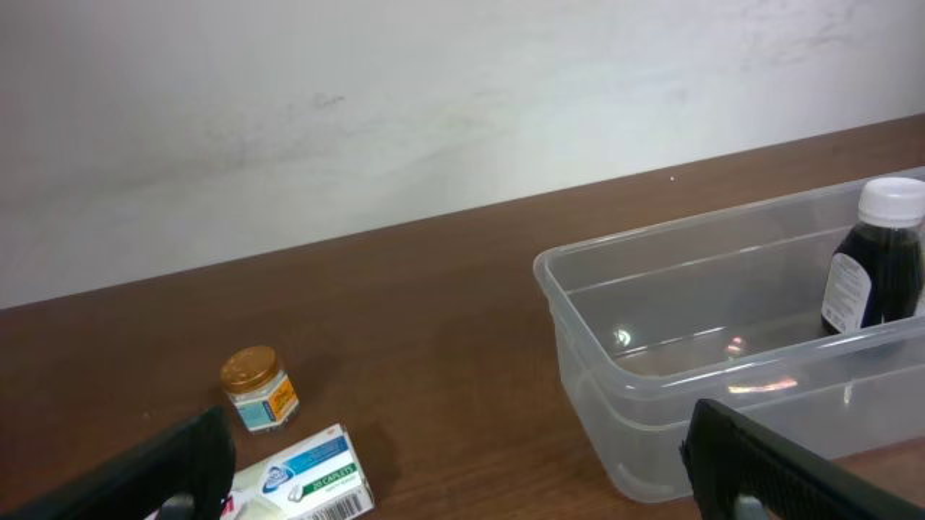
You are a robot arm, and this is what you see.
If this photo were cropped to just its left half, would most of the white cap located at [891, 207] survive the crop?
No.
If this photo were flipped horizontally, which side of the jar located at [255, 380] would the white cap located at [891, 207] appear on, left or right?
Left.
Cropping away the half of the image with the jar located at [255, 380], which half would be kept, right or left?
Right.
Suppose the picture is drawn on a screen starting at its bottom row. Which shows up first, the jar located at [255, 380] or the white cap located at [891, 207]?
The jar.
